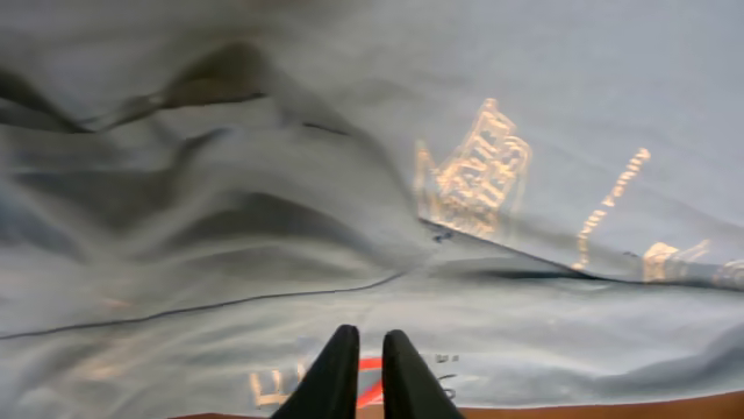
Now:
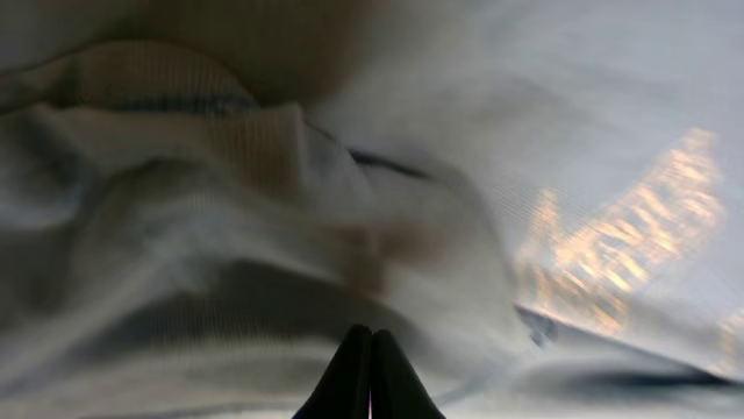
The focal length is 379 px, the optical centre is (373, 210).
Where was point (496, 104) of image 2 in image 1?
[389, 97]
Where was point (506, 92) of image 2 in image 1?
[393, 90]
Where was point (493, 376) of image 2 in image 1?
[427, 279]
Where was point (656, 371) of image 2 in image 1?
[544, 274]
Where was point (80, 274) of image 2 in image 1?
[174, 205]
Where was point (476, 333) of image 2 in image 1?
[407, 243]
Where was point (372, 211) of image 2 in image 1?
[330, 162]
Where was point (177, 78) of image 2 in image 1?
[224, 96]
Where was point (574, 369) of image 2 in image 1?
[485, 274]
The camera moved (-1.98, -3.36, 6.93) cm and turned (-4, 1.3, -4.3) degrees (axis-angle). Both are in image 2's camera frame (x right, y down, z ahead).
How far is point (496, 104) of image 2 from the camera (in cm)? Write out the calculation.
Match in image 1: (389, 97)
Lens distortion: small
Corrected for the turn = (389, 97) rotated by (4, -1.3, 4.3) degrees = (390, 69)
Disparity in x = 390 - 496 = -106 px
Pixels from centre = 390 - 373 = 17 px
Depth = (focal length * move right - pixels from centre * move ahead) / disparity = (379 * (-1.98) - 17 * 6.93) / (-106) = (-750.42 - 117.81) / (-106) = -868.23 / (-106) = 8.2 cm
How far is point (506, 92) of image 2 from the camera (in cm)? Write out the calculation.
Match in image 1: (393, 90)
Lens distortion: small
Corrected for the turn = (393, 90) rotated by (4, -1.3, 4.3) degrees = (395, 62)
Disparity in x = 395 - 506 = -111 px
Pixels from centre = 395 - 373 = 22 px
Depth = (focal length * move right - pixels from centre * move ahead) / disparity = (379 * (-1.98) - 22 * 6.93) / (-111) = (-750.42 - 152.46) / (-111) = -902.88 / (-111) = 8.1 cm
